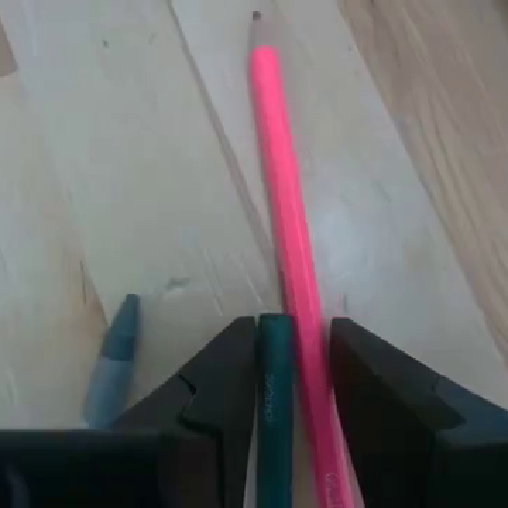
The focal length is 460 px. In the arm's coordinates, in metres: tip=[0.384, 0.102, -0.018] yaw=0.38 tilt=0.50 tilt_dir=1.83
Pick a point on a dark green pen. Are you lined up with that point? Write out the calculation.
Dark green pen: pixel (275, 380)
Going straight down, the gripper lands at: (292, 336)
Offset right in the image ≈ -0.004 m
Offset up in the image ≈ -0.010 m
Image right, in the arm's axes = (cos(yaw), sin(yaw)) = (cos(0.38), sin(0.38)) = (0.929, 0.371)
Image up, in the arm's axes = (-sin(yaw), cos(yaw)) = (-0.371, 0.929)
Move = offset right × image right + offset up × image up = -0.004 × (0.929, 0.371) + (-0.010) × (-0.371, 0.929) = (0.000, -0.011) m
New position = tip + move = (0.384, 0.102) + (0.000, -0.011) = (0.384, 0.091) m
Distance to move = √(0.000² + (-0.011)²) = 0.011 m
Lined up (within 0.02 m)? 0.011 < 0.02, so yes
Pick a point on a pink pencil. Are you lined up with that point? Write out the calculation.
Pink pencil: pixel (287, 225)
Going straight down, the gripper lands at: (292, 336)
Offset right in the image ≈ -0.002 m
Offset up in the image ≈ 0.025 m
Image right, in the arm's axes = (cos(yaw), sin(yaw)) = (cos(0.38), sin(0.38)) = (0.929, 0.371)
Image up, in the arm's axes = (-sin(yaw), cos(yaw)) = (-0.371, 0.929)
Move = offset right × image right + offset up × image up = -0.002 × (0.929, 0.371) + 0.025 × (-0.371, 0.929) = (-0.011, 0.022) m
New position = tip + move = (0.384, 0.102) + (-0.011, 0.022) = (0.373, 0.124) m
Distance to move = √((-0.011)² + 0.022²) = 0.025 m
Lined up (within 0.02 m)? 0.025 ≥ 0.02, so no
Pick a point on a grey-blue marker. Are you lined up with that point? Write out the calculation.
Grey-blue marker: pixel (113, 359)
Going straight down, the gripper lands at: (292, 336)
Offset right in the image ≈ -0.041 m
Offset up in the image ≈ -0.005 m
Image right, in the arm's axes = (cos(yaw), sin(yaw)) = (cos(0.38), sin(0.38)) = (0.929, 0.371)
Image up, in the arm's axes = (-sin(yaw), cos(yaw)) = (-0.371, 0.929)
Move = offset right × image right + offset up × image up = -0.041 × (0.929, 0.371) + (-0.005) × (-0.371, 0.929) = (-0.036, -0.020) m
New position = tip + move = (0.384, 0.102) + (-0.036, -0.020) = (0.348, 0.082) m
Distance to move = √((-0.036)² + (-0.020)²) = 0.041 m
Lined up (within 0.02 m)? 0.041 ≥ 0.02, so no
